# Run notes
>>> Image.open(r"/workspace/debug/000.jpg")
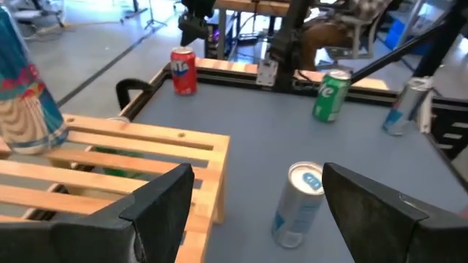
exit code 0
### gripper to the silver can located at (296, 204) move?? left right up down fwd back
right 6.3 cm / down 12.5 cm / forward 14.6 cm

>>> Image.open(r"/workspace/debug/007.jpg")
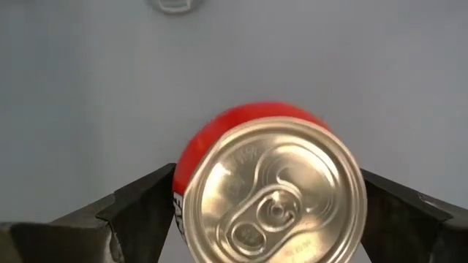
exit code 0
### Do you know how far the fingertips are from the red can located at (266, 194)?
approx. 3.2 cm

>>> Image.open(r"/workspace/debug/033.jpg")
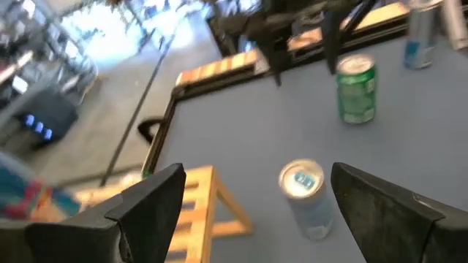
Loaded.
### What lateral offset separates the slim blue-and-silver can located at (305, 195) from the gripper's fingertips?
right 6.9 cm

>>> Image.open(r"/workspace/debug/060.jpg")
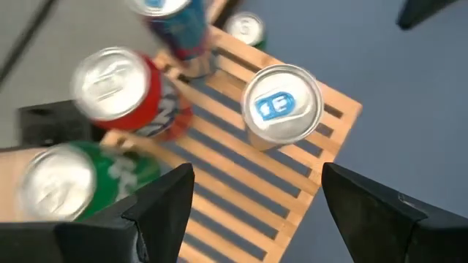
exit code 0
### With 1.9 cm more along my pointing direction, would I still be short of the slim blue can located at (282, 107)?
yes

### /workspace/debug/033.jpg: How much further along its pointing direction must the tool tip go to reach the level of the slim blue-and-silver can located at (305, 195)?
approx. 13.5 cm

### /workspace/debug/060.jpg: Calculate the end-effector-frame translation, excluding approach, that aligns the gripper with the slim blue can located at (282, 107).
right 1.6 cm / up 2.3 cm

